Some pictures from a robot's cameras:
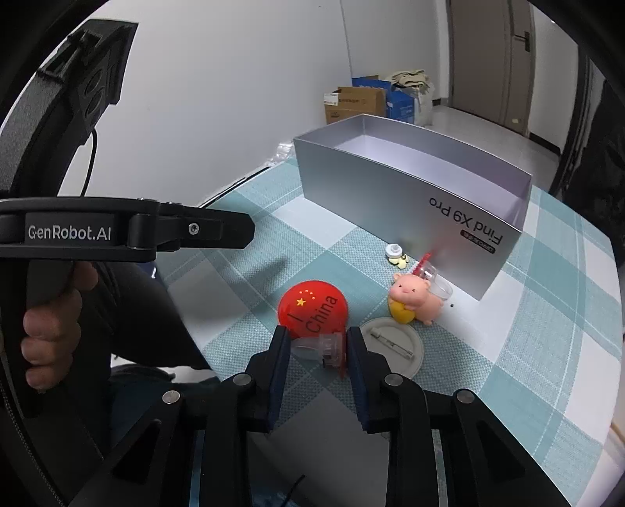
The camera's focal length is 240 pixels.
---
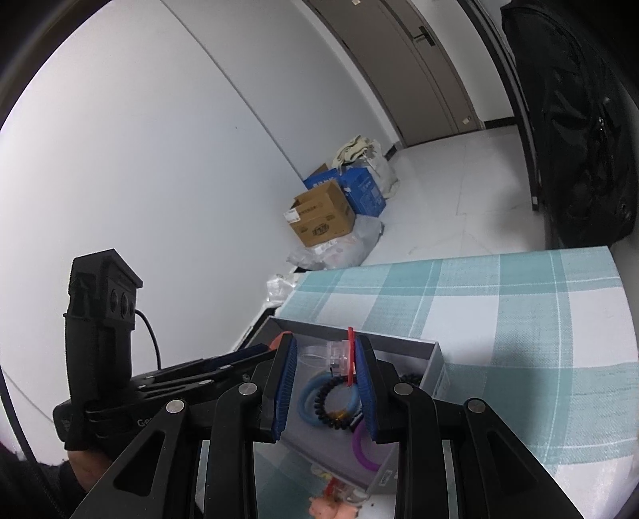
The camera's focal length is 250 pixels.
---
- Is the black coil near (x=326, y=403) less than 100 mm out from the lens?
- no
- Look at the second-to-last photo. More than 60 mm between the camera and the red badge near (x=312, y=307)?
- yes
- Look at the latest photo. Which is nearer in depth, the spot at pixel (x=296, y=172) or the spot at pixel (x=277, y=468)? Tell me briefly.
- The spot at pixel (x=277, y=468) is closer.
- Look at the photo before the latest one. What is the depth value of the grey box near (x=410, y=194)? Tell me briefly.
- Somewhere near 131 mm.
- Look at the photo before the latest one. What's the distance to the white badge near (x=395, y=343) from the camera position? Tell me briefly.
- It's roughly 124 mm from the lens.
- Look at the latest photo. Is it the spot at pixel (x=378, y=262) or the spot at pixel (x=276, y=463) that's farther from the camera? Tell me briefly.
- That would be the spot at pixel (x=378, y=262).
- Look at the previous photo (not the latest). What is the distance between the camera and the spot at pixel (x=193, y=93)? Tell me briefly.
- Its depth is about 599 mm.
